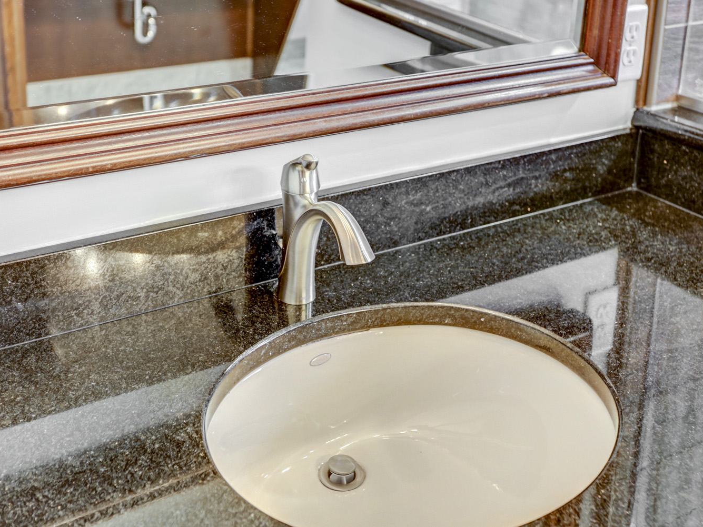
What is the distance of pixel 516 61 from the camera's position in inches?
40.4

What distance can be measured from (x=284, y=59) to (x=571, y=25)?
1.50 feet

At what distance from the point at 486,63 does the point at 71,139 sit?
55 cm

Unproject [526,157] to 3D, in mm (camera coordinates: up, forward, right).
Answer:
(160, 1097, 264)

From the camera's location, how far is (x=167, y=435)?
698 millimetres

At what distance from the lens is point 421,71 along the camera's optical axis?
96cm

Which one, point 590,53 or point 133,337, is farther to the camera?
point 590,53

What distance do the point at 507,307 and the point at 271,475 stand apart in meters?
0.35

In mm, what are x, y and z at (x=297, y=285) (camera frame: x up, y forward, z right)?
(-27, 895, -66)

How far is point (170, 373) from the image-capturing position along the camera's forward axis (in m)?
0.79

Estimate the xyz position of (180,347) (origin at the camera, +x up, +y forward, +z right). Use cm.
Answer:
(-10, 83, -19)

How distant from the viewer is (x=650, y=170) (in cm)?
119

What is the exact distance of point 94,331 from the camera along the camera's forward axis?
87cm

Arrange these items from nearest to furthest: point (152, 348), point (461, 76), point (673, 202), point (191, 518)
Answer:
point (191, 518), point (152, 348), point (461, 76), point (673, 202)

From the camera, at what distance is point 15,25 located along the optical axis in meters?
0.75

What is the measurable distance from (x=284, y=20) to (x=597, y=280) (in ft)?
1.70

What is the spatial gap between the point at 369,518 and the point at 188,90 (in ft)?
1.71

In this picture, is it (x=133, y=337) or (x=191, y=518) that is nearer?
(x=191, y=518)

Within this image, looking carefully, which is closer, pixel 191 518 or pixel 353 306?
pixel 191 518

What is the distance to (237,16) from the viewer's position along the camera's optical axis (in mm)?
840

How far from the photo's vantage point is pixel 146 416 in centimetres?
73

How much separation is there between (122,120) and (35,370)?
0.29 m

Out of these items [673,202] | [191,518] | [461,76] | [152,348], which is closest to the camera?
[191,518]
